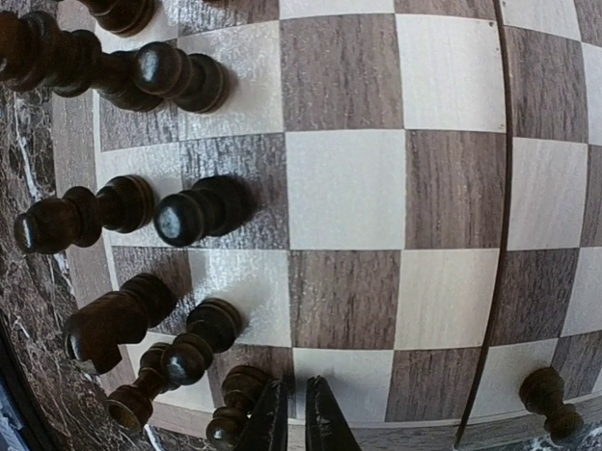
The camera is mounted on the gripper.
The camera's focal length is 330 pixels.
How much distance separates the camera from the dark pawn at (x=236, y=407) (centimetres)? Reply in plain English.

The camera is separated from the dark pawn at (x=236, y=407) by 8.3 centimetres.

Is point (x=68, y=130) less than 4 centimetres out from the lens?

No

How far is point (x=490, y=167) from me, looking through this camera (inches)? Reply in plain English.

In camera coordinates, point (x=490, y=167) has a depth of 2.9 inches.

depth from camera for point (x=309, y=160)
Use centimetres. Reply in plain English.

The camera is separated from point (x=309, y=160) by 8.1 centimetres.

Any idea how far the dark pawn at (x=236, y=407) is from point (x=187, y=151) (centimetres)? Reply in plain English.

Between the dark pawn at (x=236, y=407) and point (x=187, y=151), the distance is 7.3 centimetres.

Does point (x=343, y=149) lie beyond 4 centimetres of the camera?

Yes

